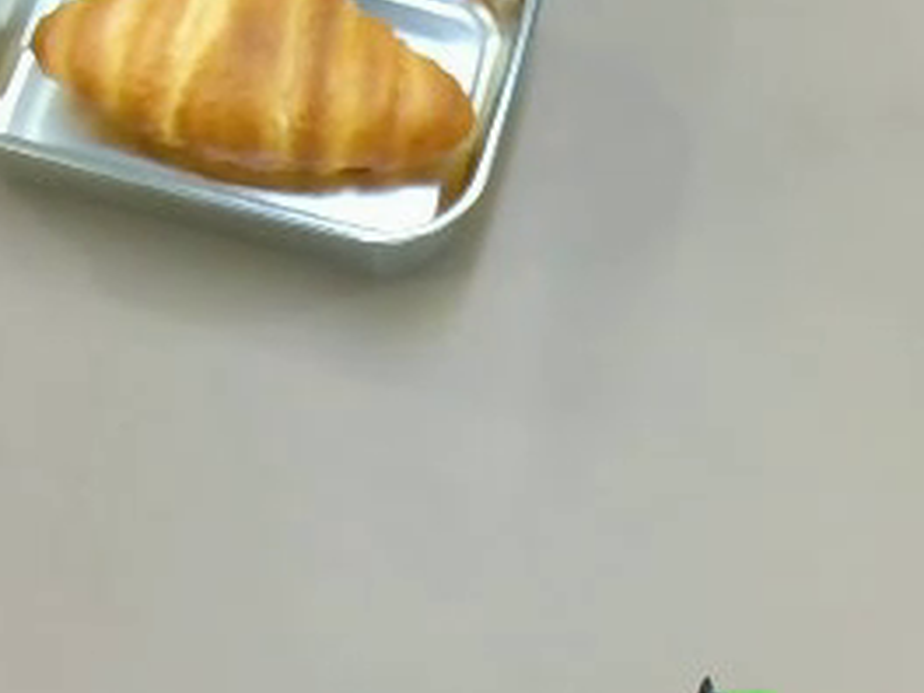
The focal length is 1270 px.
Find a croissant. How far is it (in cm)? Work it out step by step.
Position in the image: (239, 71)
Edges: (50, 71), (442, 71)
Size in pixels = 442 - 50 = 392 px
Physical size ≈ 12.9 cm
Depth = focal length * physical size / size in pixels = 1270 * 12.9 / 392 = 41.8 cm
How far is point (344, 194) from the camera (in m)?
0.412
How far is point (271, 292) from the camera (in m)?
0.409
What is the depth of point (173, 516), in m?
0.392
